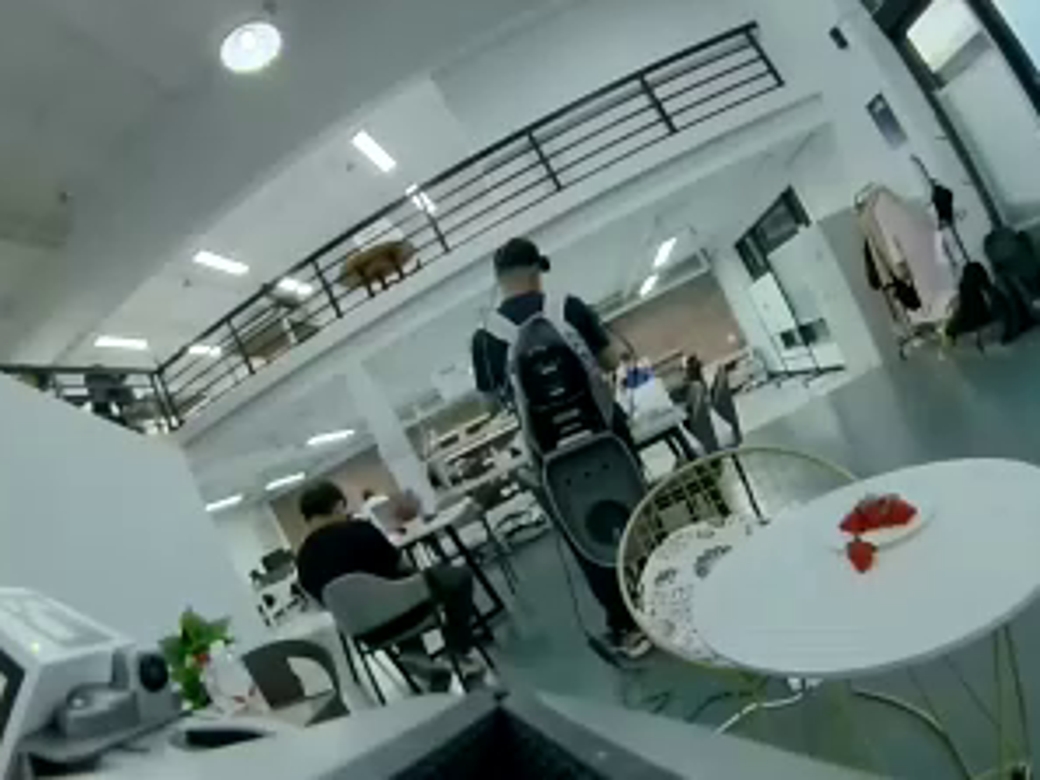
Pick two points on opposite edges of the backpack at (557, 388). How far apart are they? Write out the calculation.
Actual size ≈ 43.3 cm
Endpoints: (532, 318), (575, 436)
Size in the image = √((575 − 532)² + (436 − 318)²) = 126 px
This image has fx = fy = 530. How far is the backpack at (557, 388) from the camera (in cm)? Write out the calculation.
Distance = focal length × actual size ÷ size in the image = 530 × 43.3 ÷ 126 = 182.1 cm
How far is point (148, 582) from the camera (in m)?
2.887
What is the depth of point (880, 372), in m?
4.249
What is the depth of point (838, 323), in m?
5.064
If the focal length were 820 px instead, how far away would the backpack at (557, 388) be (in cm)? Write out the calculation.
Distance = focal length × actual size ÷ size in the image = 820 × 43.3 ÷ 126 = 281.8 cm
